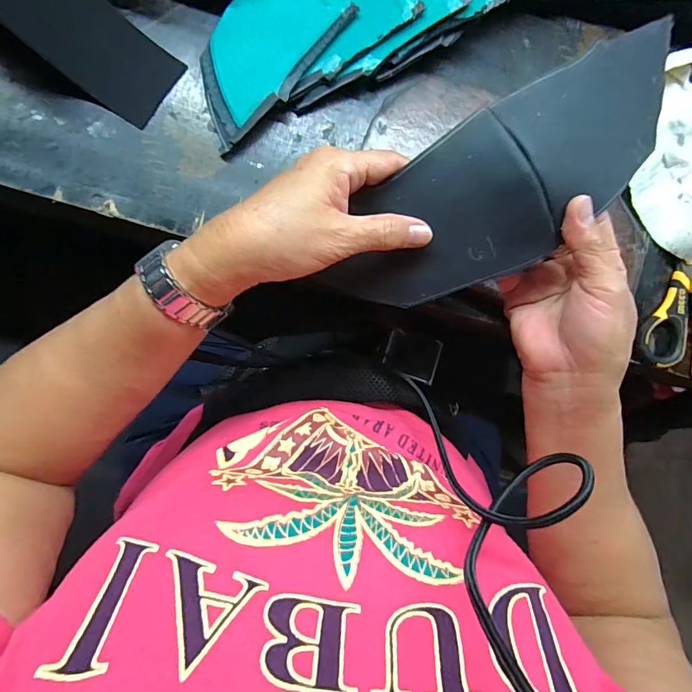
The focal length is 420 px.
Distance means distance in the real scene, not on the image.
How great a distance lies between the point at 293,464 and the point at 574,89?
0.949ft

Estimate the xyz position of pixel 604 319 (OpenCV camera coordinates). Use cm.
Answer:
(15.1, -1.6, 23.5)

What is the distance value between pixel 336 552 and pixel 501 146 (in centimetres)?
23.3

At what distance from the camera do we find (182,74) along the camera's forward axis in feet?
1.12

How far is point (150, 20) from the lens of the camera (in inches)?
13.25

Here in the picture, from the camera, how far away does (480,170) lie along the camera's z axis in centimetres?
23.6

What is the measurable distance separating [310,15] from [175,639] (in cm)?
41.0

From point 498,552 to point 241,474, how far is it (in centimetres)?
14.5

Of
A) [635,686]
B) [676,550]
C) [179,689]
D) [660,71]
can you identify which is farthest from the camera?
[676,550]

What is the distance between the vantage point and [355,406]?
33.3cm

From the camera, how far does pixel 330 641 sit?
18.2 cm

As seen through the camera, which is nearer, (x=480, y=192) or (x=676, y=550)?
(x=480, y=192)

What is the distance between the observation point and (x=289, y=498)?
0.753 feet

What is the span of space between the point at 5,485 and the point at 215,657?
0.526ft

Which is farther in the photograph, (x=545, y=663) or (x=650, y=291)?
(x=650, y=291)

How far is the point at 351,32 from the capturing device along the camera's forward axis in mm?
328

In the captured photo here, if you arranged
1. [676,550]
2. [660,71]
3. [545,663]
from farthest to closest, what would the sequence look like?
1. [676,550]
2. [660,71]
3. [545,663]

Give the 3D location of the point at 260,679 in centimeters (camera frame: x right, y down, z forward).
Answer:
(-3.0, 12.1, 16.5)

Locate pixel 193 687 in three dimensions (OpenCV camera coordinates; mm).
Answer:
(-52, 118, 159)

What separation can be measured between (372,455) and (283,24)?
34.1cm

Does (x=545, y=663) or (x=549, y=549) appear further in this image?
(x=549, y=549)

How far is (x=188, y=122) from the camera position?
341 mm

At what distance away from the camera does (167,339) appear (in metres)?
0.25
